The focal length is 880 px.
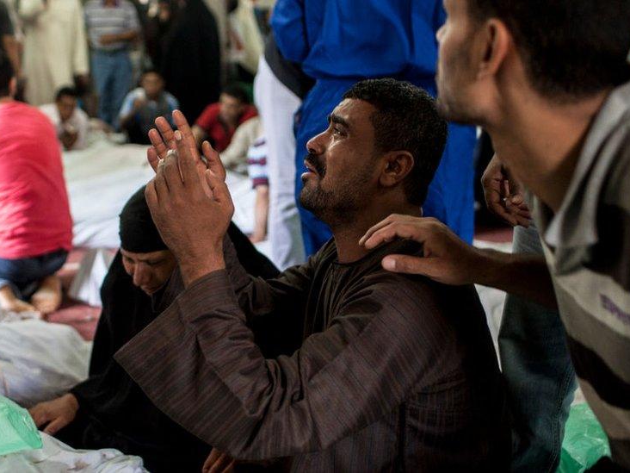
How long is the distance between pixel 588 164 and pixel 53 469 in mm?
1226

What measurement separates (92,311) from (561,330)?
2.31 m

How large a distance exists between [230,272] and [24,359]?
1.11m

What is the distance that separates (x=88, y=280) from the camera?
3.55m

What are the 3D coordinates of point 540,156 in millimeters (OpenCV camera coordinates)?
(238, -85, 935)

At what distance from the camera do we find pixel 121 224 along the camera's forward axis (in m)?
2.14

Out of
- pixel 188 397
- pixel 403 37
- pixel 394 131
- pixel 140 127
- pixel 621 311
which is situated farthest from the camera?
pixel 140 127

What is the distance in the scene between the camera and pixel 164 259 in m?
2.10

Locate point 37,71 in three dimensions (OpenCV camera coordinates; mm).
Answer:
(-2271, -1352, 7100)

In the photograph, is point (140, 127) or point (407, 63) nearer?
point (407, 63)

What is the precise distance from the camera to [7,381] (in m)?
2.37

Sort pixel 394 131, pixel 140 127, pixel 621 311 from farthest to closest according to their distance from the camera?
pixel 140 127 > pixel 394 131 > pixel 621 311

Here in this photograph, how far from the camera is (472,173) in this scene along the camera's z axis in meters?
2.58

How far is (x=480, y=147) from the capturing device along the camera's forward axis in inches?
165

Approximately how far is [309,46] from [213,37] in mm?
4878

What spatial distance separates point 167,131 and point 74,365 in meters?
1.45

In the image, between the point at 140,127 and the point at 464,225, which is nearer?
the point at 464,225

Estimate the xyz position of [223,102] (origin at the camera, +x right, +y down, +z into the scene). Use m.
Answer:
(-0.61, -0.89, 5.85)

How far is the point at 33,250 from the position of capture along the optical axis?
3449 mm

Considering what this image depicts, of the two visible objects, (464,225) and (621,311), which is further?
(464,225)

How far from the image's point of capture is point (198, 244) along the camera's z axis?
1.19 meters

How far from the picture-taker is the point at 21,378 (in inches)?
94.4

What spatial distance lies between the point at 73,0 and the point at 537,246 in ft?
20.4
